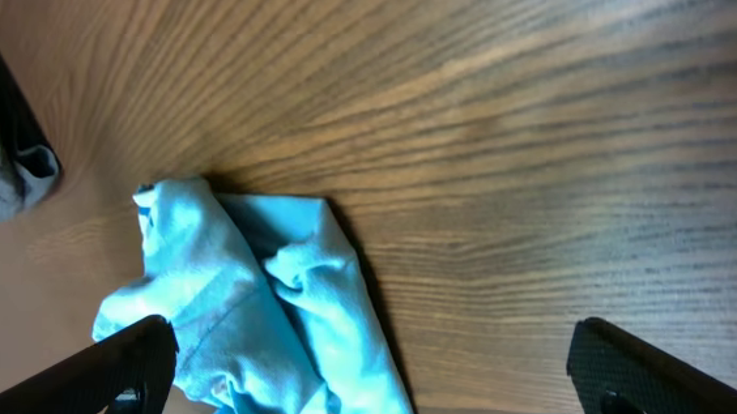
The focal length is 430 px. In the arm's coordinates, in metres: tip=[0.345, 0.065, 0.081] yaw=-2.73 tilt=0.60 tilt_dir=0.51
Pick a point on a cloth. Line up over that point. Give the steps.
Cloth: pixel (252, 282)
Spot straight below the gripper: (507, 183)
Offset right in the picture ~ -0.109 m
Offset up in the picture ~ -0.072 m
Picture right, in the arm's axes = (cos(yaw), sin(yaw)) = (cos(-2.73), sin(-2.73)) = (-0.916, -0.400)
Picture up, in the arm's axes = (-sin(yaw), cos(yaw)) = (0.400, -0.916)
Move = offset right * picture right + offset up * picture up = -0.109 * (-0.916, -0.400) + (-0.072) * (0.400, -0.916) = (0.071, 0.110) m
New position = tip + move = (0.345, 0.065) + (0.071, 0.110) = (0.416, 0.175) m
Length of the move = sqrt(0.071**2 + 0.110**2) = 0.131 m
Lined up to begin with (within 0.02 m)? 0.131 >= 0.02, so no
